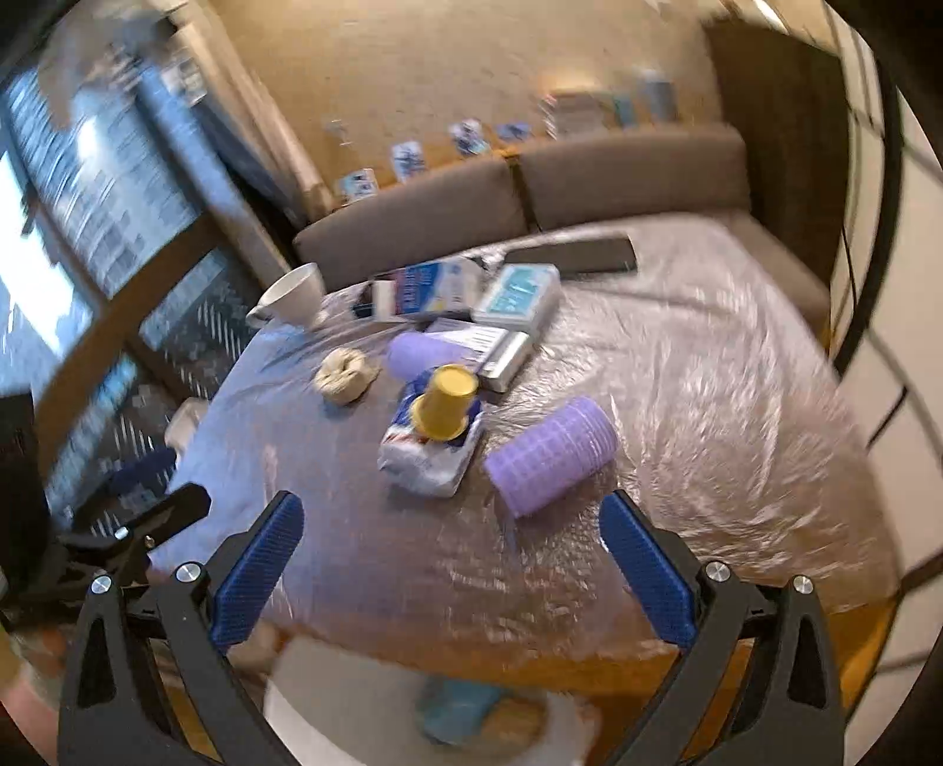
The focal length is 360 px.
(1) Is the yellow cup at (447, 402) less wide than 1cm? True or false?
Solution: False
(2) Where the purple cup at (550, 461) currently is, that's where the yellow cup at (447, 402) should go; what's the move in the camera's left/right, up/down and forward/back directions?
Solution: 5.5cm to the right, 3.1cm down, 2.7cm back
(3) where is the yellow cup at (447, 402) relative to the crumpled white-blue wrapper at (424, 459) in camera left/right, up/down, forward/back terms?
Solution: 1.4cm to the right, 3.5cm up, 1.1cm back
